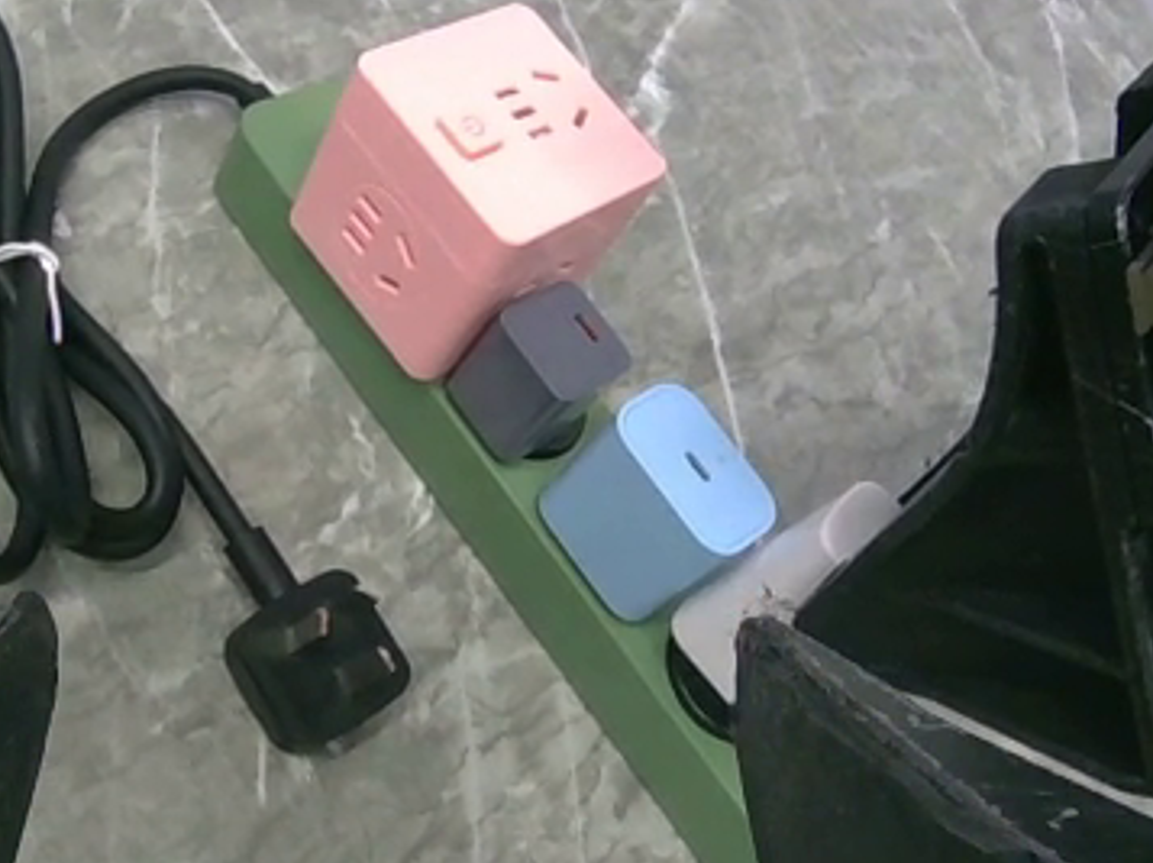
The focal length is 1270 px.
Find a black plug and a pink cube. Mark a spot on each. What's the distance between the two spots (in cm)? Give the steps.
Black plug: pixel (321, 667), depth ≈ 29.1 cm
Pink cube: pixel (479, 176), depth ≈ 28.5 cm
Gap in the image plane ≈ 11.7 cm
Depth gap = 29.1 − 28.5 = 0.6 cm
Distance = √(gap in the image plane² + depth gap²) = √(11.7² + 0.6²) = 11.7 cm
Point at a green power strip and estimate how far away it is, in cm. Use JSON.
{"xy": [615, 660], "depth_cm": 32.0}
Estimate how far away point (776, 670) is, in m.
0.131
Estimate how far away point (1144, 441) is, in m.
0.173
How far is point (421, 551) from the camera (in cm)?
34.0
